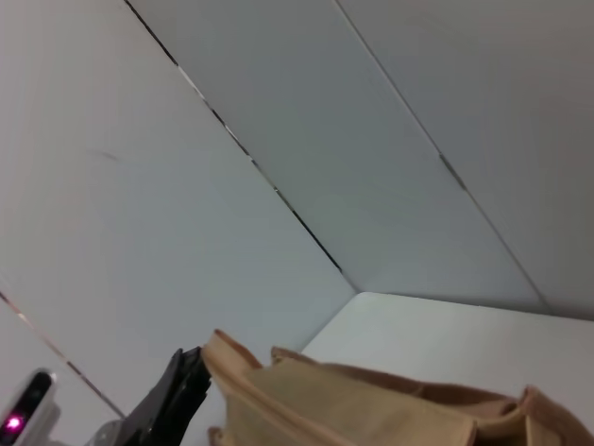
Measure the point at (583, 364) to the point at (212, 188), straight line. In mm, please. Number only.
569

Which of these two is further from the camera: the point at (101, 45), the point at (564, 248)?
point at (101, 45)

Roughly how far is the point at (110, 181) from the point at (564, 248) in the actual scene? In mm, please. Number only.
606

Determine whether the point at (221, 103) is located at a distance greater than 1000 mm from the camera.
No.

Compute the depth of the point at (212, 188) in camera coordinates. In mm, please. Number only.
888

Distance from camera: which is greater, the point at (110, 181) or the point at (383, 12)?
point at (110, 181)

